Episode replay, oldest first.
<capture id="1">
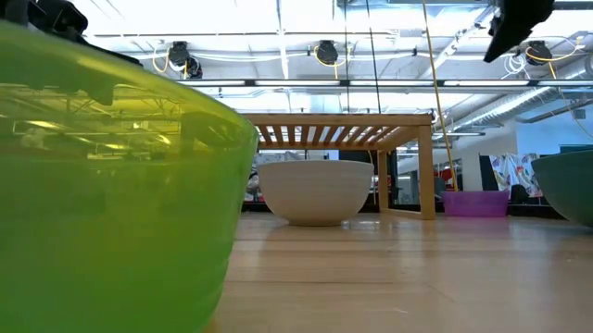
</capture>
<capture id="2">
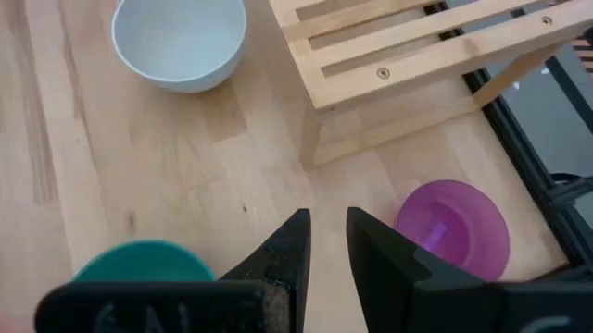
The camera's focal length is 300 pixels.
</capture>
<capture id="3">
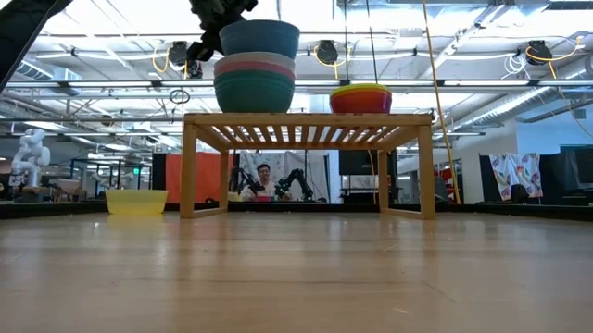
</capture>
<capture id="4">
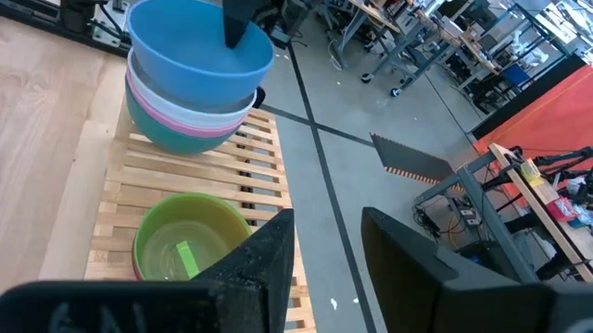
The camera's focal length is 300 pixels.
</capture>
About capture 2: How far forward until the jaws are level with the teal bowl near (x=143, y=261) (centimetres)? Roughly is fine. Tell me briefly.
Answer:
About 16 centimeters.
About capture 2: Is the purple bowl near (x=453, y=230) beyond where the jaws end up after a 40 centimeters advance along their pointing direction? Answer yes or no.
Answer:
No
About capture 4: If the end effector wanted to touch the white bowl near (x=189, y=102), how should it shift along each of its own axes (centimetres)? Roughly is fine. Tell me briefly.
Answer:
12 centimeters to the left, 1 centimeter up and 21 centimeters forward.
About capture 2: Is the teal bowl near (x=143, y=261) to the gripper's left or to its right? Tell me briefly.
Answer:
Left, that's it.
